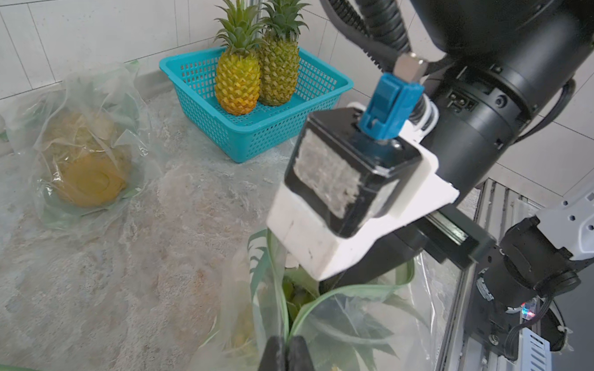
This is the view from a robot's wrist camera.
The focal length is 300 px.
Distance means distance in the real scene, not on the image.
**Question:** Tell me how far it is between the spot at pixel (171, 220) and the spot at pixel (456, 116).
**Answer:** 417 mm

**Question:** Compute the norm of the vector from the spot at pixel (504, 269) to the spot at pixel (165, 46).
**Answer:** 748 mm

**Question:** What depth does the camera see the spot at pixel (188, 194) at?
**Answer:** 494 mm

